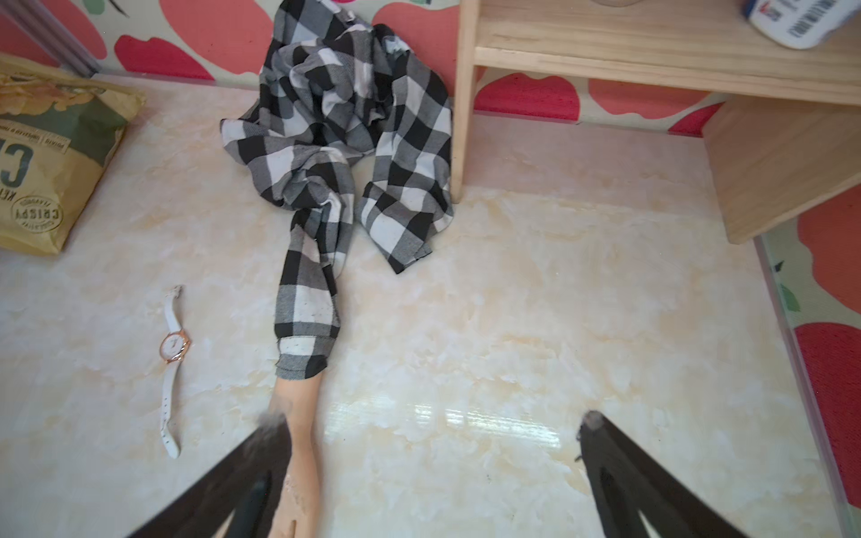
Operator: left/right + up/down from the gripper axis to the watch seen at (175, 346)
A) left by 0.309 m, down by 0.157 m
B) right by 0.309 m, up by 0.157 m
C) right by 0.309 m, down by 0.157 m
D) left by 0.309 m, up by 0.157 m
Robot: A
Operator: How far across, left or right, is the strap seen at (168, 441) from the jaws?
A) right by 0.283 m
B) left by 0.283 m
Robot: B
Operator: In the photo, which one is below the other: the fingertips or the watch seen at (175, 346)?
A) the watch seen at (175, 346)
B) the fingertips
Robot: B
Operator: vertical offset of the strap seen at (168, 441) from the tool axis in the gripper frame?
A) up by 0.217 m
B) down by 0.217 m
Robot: B
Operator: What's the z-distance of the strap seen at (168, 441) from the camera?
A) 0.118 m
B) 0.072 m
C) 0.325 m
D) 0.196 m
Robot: C
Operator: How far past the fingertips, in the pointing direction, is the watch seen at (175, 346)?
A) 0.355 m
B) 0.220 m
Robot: B
